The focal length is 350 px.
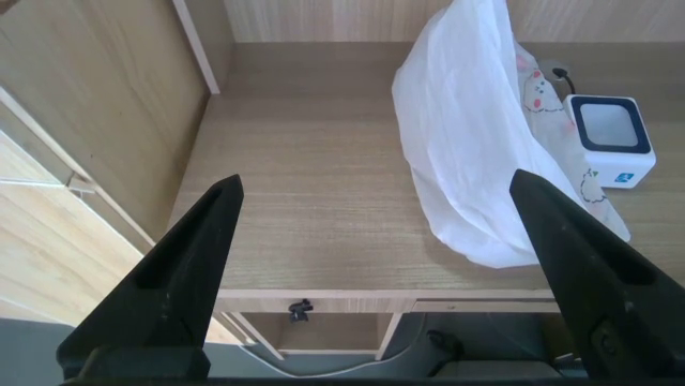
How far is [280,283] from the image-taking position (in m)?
0.399

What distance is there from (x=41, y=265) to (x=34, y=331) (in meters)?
0.807

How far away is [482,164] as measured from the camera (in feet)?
1.182

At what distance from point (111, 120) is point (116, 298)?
0.385 meters

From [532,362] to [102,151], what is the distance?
1.138m

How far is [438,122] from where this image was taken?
0.396 metres

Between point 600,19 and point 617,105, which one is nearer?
point 617,105

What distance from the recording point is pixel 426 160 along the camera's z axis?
1.420ft

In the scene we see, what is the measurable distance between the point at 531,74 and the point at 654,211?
241 mm

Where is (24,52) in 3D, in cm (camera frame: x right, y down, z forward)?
(-25.5, -12.1, 28.5)

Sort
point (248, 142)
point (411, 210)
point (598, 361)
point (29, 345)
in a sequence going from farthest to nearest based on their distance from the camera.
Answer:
point (29, 345) > point (248, 142) > point (411, 210) > point (598, 361)

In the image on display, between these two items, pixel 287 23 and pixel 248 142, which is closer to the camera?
pixel 248 142

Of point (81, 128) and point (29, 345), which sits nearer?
point (81, 128)

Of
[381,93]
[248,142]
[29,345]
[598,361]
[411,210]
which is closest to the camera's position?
[598,361]

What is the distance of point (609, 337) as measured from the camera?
0.268 ft

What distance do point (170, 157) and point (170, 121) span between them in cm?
5.0

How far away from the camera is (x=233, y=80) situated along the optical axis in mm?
598

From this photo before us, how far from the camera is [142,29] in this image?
1.382 ft

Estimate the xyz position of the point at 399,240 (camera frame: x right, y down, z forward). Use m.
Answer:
(0.071, 0.048, 0.430)

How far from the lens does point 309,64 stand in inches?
24.49

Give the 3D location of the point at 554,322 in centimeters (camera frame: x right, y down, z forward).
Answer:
(60.6, 34.1, 100.1)

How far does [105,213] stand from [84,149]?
8.3 centimetres

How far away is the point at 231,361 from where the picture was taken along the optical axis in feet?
3.306
